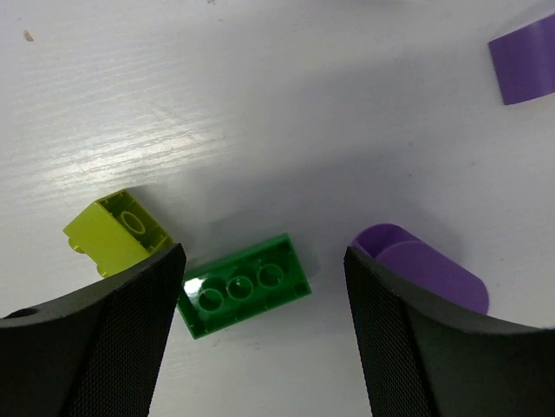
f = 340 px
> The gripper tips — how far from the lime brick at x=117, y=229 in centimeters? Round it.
6 centimeters
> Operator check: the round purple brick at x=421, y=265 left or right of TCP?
right
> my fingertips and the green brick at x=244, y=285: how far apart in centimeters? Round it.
3 centimeters
